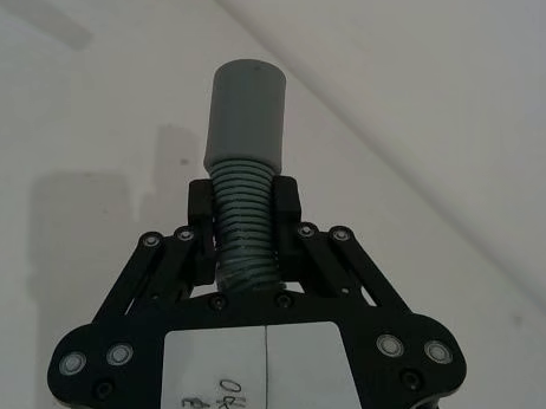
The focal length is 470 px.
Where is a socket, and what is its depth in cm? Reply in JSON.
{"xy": [248, 114], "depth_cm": 17.5}
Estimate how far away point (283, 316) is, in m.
0.11
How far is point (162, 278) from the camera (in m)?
0.14
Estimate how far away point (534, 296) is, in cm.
29.4
